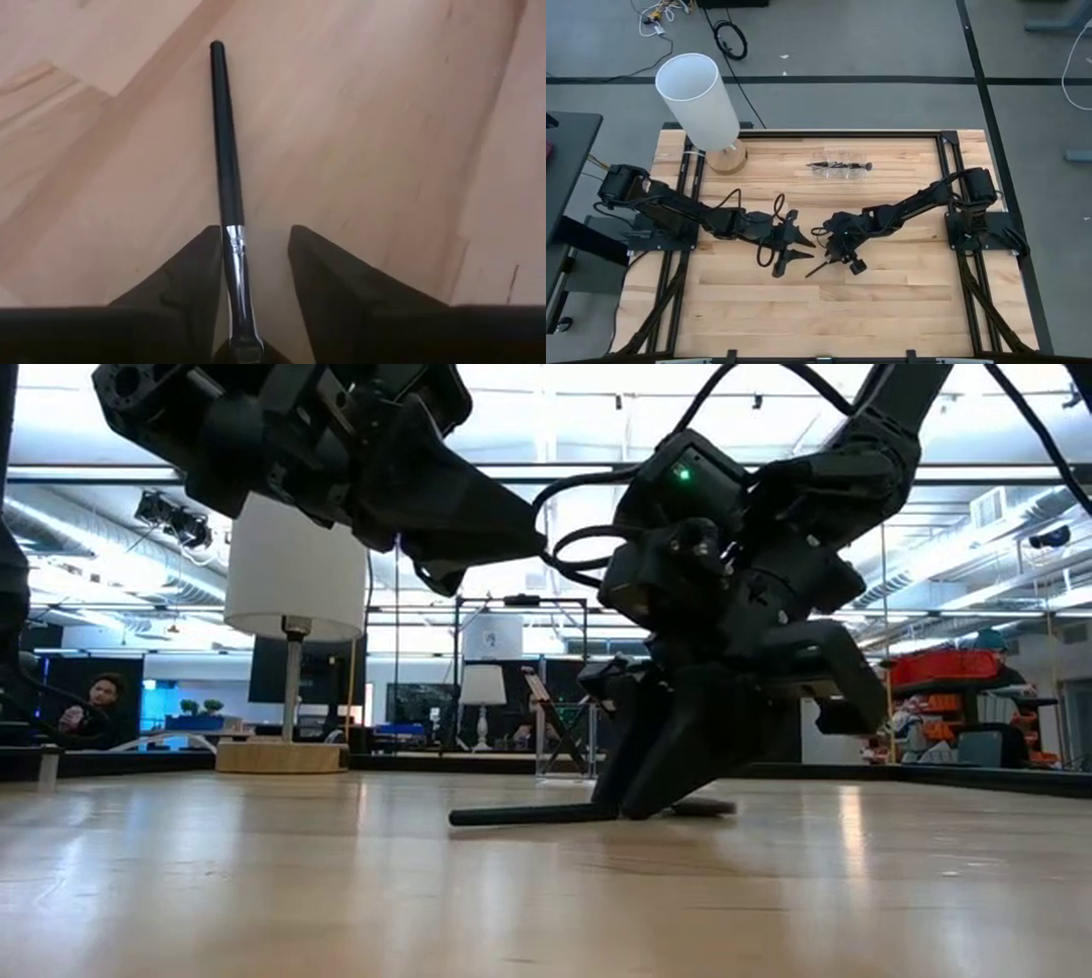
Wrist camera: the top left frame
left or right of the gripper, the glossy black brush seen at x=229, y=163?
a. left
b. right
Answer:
a. left
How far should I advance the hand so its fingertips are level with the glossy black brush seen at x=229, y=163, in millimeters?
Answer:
18 millimeters
